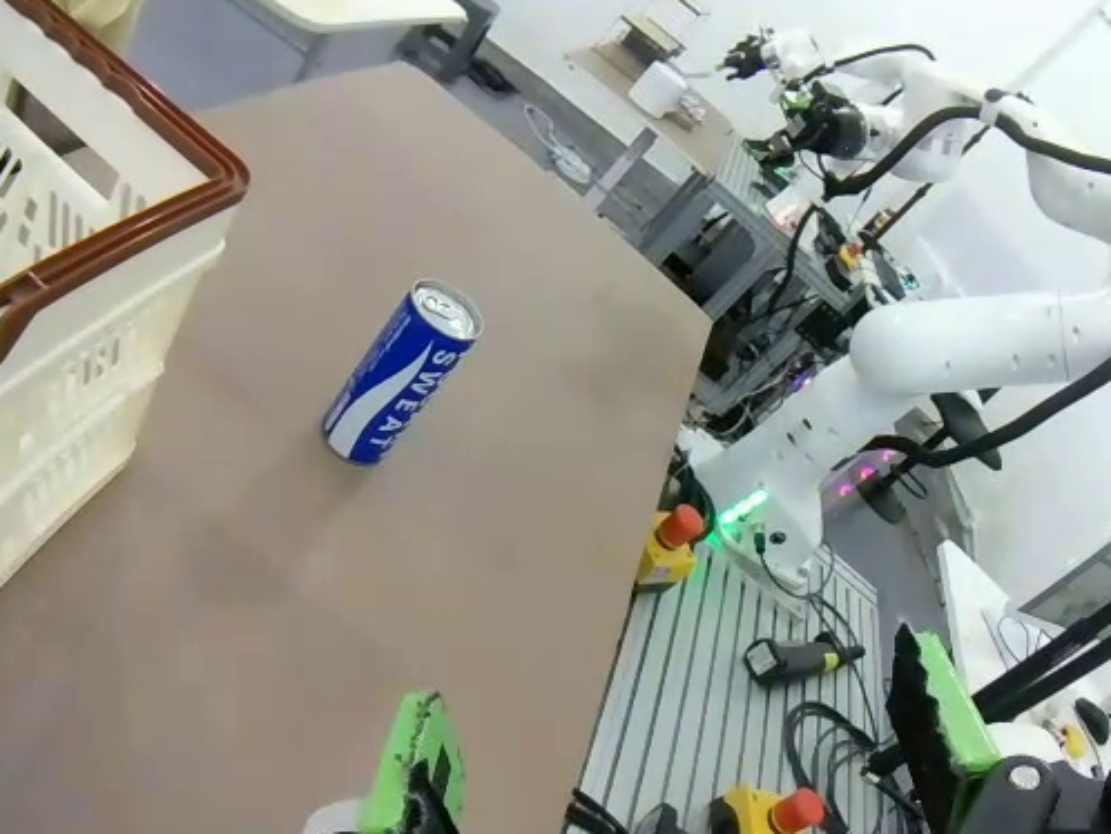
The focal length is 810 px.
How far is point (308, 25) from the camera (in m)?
0.958
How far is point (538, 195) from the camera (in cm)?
102.3
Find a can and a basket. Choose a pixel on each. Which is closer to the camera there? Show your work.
Can: pixel (398, 373), depth ≈ 48.7 cm
Basket: pixel (50, 270), depth ≈ 21.1 cm
Depths: 21.1 < 48.7
Answer: basket
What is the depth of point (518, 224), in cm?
93.0
